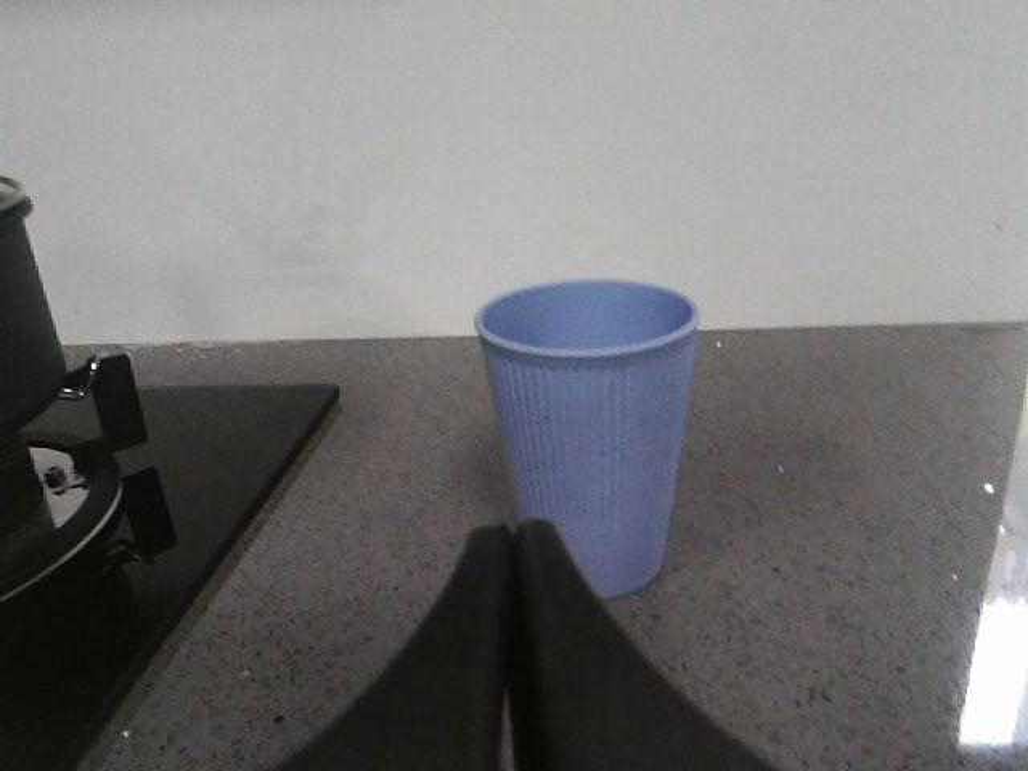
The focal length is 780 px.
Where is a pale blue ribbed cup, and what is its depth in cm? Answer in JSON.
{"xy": [587, 357], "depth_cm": 24.9}
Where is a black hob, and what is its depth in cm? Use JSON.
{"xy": [76, 646], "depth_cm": 28.6}
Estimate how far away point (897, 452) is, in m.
0.39
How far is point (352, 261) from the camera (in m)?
0.56
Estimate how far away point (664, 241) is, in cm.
53.9
